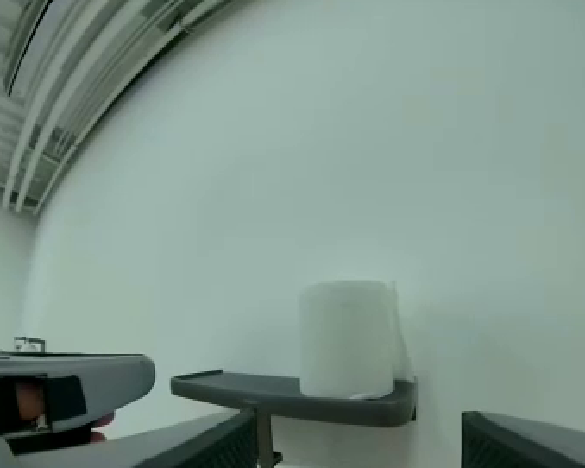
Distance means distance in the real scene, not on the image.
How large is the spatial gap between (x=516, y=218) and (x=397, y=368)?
21.5cm

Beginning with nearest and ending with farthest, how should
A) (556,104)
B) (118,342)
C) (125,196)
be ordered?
(556,104) < (118,342) < (125,196)

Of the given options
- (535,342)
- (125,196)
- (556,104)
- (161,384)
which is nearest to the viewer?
(535,342)

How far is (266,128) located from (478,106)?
0.359 m

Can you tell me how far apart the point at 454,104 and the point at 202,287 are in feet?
1.594

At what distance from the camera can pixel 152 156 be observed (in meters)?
0.801

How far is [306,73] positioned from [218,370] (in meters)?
0.566

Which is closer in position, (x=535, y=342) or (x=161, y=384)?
(x=535, y=342)

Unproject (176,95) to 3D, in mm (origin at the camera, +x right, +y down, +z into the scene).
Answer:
(-415, -487, 891)

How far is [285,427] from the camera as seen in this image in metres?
0.279

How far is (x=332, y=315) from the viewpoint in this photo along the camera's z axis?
0.721 feet

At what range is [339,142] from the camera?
387 mm

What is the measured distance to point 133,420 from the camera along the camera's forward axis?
1.584ft

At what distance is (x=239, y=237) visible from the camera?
43.2cm

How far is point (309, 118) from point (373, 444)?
1.595ft

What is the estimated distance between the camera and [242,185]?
1.550ft

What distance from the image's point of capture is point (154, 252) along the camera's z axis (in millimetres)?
590

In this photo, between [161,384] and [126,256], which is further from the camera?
[126,256]

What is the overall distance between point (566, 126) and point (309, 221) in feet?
1.230

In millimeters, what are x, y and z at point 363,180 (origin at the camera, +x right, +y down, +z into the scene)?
(92, -73, 340)

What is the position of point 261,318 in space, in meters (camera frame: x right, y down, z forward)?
(-0.046, 0.117, 0.357)

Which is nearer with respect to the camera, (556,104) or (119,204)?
(556,104)

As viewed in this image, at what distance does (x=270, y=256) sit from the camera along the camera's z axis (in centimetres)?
38.3
